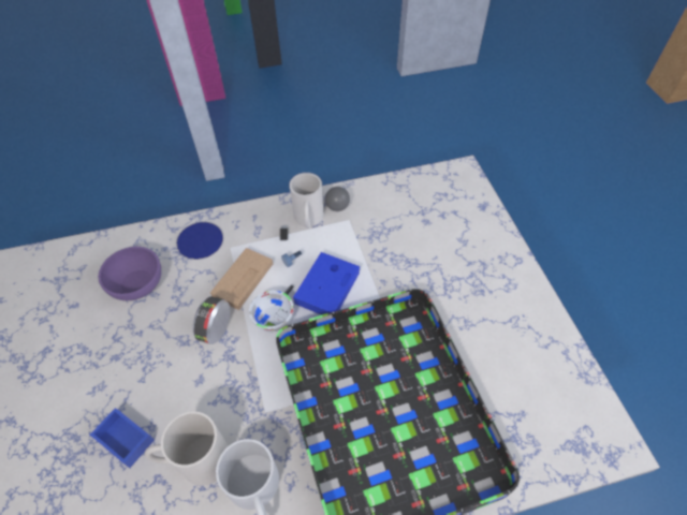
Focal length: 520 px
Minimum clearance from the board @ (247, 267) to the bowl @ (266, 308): 0.031 m
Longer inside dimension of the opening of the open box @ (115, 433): 0.072 m
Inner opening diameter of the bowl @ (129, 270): 0.109 m
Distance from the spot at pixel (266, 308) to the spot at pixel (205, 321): 0.135 m
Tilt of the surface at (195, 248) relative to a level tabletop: 0°
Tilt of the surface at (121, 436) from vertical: 90°
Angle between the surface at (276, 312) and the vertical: 88°
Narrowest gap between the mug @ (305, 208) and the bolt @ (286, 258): 0.050 m
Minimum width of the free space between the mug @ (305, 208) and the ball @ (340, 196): 0.008 m
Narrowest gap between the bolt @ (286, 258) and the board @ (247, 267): 0.018 m
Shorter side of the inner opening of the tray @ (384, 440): 0.291 m
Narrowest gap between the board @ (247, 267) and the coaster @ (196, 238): 0.061 m
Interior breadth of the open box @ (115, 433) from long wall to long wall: 0.045 m
